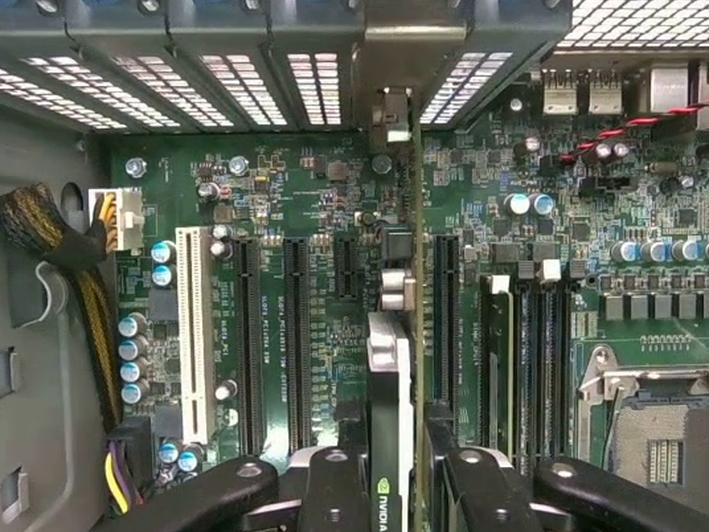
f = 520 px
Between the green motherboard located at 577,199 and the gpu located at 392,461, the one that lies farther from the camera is the green motherboard.
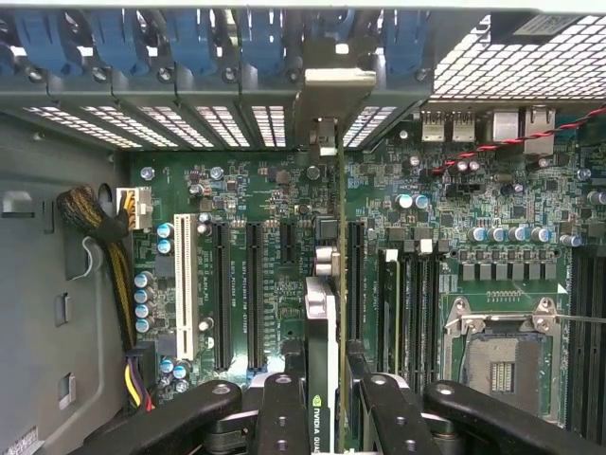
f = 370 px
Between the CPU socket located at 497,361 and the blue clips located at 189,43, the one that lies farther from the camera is the CPU socket.
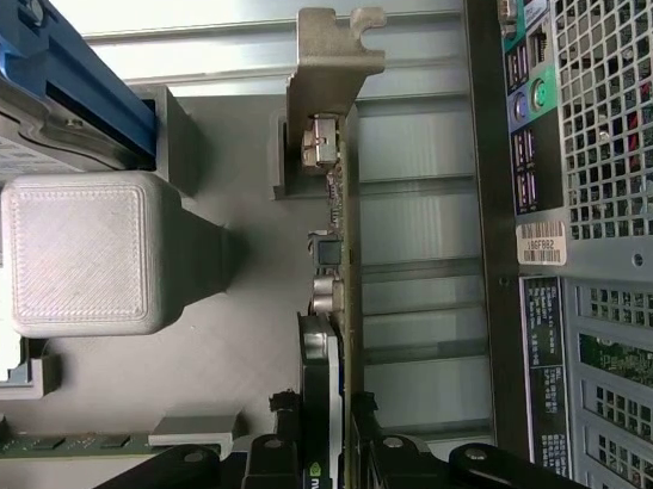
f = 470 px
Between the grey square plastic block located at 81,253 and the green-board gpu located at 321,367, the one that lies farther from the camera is the green-board gpu.
